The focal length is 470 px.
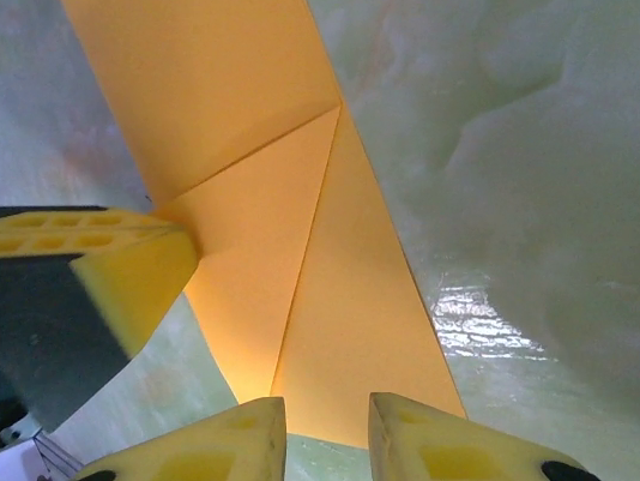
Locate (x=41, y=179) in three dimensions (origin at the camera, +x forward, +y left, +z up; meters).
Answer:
(0.265, 0.160, 0.035)

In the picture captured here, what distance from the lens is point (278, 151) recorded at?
0.128 metres

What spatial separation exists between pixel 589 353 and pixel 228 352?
0.438ft

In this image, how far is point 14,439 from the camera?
0.141m

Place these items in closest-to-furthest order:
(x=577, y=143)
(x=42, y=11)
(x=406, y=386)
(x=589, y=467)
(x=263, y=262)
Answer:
(x=577, y=143) < (x=589, y=467) < (x=406, y=386) < (x=263, y=262) < (x=42, y=11)

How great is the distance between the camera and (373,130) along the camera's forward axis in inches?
4.13

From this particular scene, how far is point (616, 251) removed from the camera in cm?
8.1

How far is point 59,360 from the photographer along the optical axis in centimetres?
13.1

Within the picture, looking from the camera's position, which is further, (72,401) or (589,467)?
(72,401)

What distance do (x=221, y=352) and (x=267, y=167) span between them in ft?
0.302

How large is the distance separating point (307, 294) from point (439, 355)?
0.143 ft

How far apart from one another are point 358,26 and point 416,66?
0.016m

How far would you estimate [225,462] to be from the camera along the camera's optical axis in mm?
70

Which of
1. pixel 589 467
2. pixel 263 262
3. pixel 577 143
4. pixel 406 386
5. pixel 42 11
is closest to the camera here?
pixel 577 143

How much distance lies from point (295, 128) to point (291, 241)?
3.4 cm

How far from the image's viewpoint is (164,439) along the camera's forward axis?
7.3 centimetres

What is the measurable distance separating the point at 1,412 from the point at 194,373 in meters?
0.085

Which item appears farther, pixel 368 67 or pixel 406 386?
pixel 406 386

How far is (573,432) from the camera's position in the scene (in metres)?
0.099

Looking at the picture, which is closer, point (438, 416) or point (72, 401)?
point (438, 416)

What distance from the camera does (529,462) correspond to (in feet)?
0.211

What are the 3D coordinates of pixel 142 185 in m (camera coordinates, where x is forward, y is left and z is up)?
(0.186, 0.071, 0.022)

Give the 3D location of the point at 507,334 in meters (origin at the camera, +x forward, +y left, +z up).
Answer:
(0.101, -0.040, -0.020)
